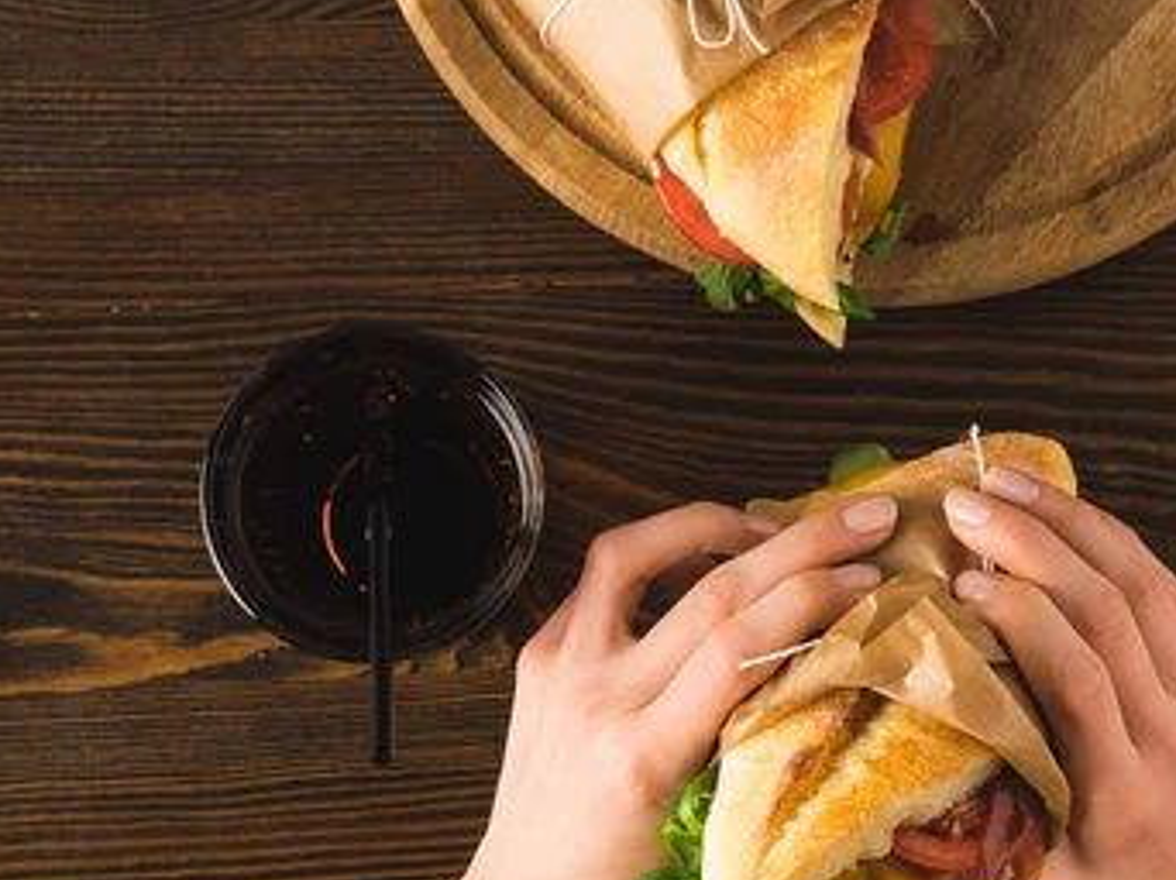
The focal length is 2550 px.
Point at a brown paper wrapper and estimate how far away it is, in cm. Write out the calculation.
Position in the image: (916, 647)
Opposite edges: (754, 503), (1067, 788)
Apparent size = √((1067 - 754)² + (788 - 503)²) = 423 px
Actual size ≈ 10.1 cm
Depth = focal length × actual size / apparent size = 2550 × 10.1 / 423 = 60.9 cm
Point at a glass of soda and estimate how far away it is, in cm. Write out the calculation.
Position in the image: (331, 482)
Opposite edges: (201, 503), (541, 482)
Apparent size = √((541 - 201)² + (503 - 482)²) = 341 px
Actual size ≈ 9.0 cm
Depth = focal length × actual size / apparent size = 2550 × 9.0 / 341 = 67.3 cm
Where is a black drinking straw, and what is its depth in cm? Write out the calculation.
Position in the image: (379, 592)
Opposite edges: (379, 427), (379, 764)
Apparent size = 764 - 427 = 337 px
Actual size ≈ 8.4 cm
Depth = focal length × actual size / apparent size = 2550 × 8.4 / 337 = 63.6 cm
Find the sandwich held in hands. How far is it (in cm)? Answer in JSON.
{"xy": [864, 764], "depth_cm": 60.3}
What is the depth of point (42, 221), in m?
0.711
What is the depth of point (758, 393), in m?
0.715
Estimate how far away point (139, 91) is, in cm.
71.0
